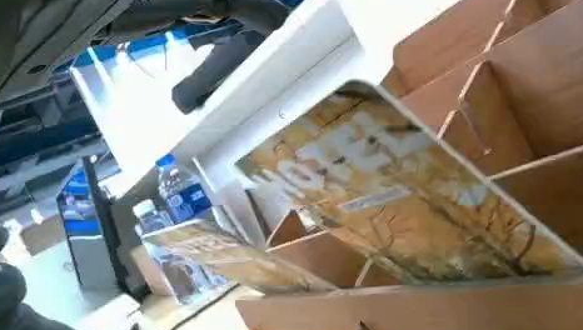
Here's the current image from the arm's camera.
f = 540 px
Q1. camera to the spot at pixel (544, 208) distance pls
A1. Approximately 0.117 metres.

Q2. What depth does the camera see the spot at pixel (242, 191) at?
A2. I'd say 0.993 metres.

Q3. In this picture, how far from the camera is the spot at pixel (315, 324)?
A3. Depth: 0.176 metres.

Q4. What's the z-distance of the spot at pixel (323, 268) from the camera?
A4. I'd estimate 0.197 metres.

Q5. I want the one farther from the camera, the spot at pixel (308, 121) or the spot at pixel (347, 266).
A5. The more distant is the spot at pixel (347, 266).

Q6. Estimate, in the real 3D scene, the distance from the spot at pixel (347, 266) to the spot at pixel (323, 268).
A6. My estimate is 0.012 metres.

